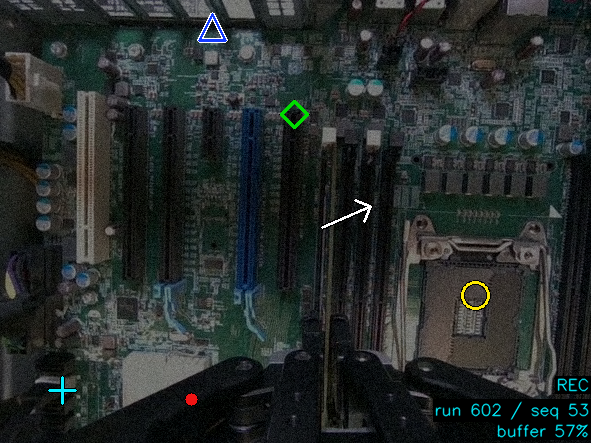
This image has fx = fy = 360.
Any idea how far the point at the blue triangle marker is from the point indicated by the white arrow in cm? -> Approx. 12 cm
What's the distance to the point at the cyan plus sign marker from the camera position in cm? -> Approx. 19 cm
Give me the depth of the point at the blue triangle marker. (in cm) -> Approx. 18 cm
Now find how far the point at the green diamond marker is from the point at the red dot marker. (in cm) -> Approx. 13 cm
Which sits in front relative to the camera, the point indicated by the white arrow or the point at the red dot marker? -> The point at the red dot marker
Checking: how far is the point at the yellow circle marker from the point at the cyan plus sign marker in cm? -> Approx. 22 cm
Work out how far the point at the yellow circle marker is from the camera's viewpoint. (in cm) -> Approx. 18 cm
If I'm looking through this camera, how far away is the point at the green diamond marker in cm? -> Approx. 18 cm
